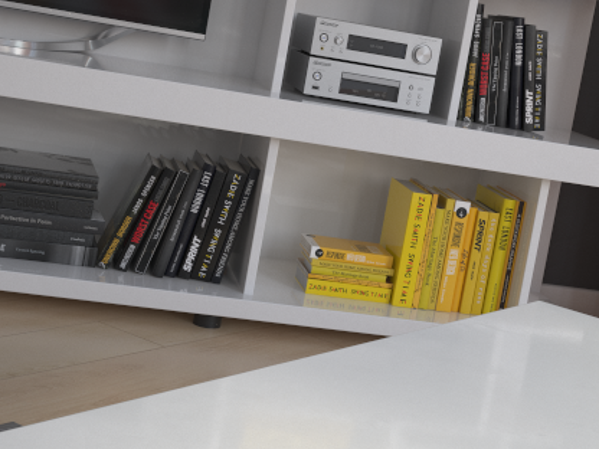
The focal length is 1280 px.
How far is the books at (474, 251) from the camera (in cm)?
292.3
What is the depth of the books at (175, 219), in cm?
274.8
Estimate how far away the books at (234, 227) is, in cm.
280.1
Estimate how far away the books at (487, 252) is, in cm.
293.3
